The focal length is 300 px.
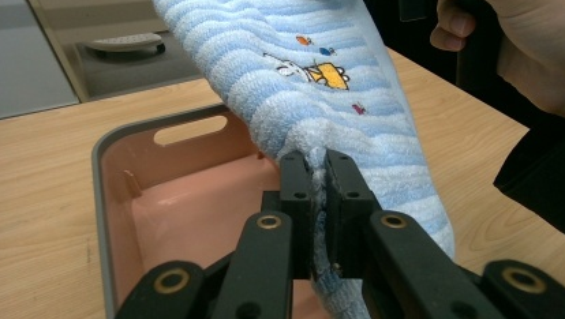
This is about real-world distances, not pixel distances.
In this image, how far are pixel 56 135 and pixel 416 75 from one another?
0.641 meters

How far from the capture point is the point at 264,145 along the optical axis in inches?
5.01

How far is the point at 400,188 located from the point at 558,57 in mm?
118

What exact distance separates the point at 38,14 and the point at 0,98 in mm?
365

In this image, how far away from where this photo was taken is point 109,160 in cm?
29.3

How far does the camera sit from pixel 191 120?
329 mm

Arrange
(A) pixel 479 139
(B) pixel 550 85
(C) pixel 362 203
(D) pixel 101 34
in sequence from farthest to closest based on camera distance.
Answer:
(D) pixel 101 34 → (A) pixel 479 139 → (B) pixel 550 85 → (C) pixel 362 203

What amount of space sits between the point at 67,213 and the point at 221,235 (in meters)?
0.173

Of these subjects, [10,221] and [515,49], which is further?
[10,221]

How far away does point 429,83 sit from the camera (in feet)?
1.924

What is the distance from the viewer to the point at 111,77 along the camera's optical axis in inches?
62.32

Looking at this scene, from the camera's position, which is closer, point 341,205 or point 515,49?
point 341,205

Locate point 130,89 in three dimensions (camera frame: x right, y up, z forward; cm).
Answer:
(-77.9, 36.1, 151.3)

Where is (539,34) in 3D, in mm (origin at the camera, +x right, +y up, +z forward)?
(136, 66, 155)

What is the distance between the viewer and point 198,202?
0.345 metres

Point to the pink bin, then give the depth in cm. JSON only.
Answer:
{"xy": [103, 192], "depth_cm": 24.6}

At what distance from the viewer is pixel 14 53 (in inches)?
42.67

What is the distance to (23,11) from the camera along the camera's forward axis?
1.032m
